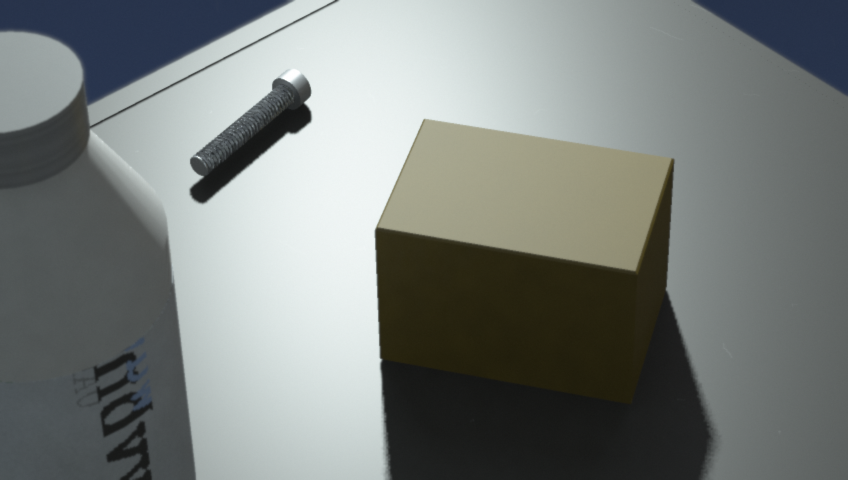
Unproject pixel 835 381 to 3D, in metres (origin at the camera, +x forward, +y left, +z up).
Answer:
(0.576, -0.093, -0.032)

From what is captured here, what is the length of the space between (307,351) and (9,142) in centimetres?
14.7

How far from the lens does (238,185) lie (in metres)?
0.63

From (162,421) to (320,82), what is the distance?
178 mm

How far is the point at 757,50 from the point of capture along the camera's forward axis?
668 mm

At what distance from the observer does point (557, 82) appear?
0.66m

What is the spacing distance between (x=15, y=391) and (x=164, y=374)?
0.108ft

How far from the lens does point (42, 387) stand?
0.48 metres

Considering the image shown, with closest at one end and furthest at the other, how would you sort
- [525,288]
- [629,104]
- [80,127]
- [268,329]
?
[80,127] → [525,288] → [268,329] → [629,104]

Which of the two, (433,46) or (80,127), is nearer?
(80,127)

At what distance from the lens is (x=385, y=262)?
1.847 feet

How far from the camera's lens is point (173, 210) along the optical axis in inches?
24.59

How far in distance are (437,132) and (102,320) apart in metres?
0.13

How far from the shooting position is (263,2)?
327.9 cm

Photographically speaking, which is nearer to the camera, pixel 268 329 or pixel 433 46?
pixel 268 329

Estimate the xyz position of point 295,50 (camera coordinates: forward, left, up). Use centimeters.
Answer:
(67.2, 3.4, 5.0)

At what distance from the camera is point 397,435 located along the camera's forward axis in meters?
0.57
